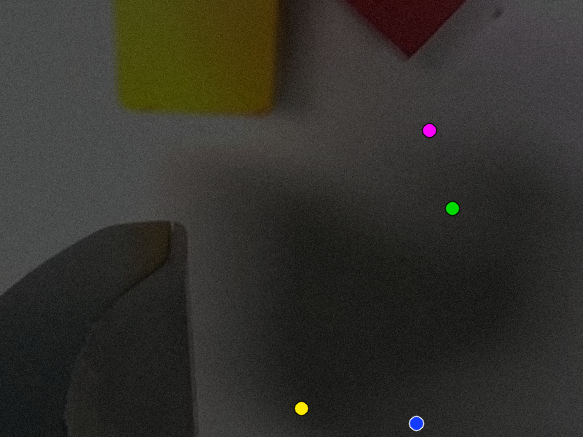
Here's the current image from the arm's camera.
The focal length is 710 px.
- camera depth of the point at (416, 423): 0.266 m
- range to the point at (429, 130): 0.225 m
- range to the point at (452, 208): 0.234 m
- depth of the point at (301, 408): 0.266 m
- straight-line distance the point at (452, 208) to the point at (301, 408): 0.093 m
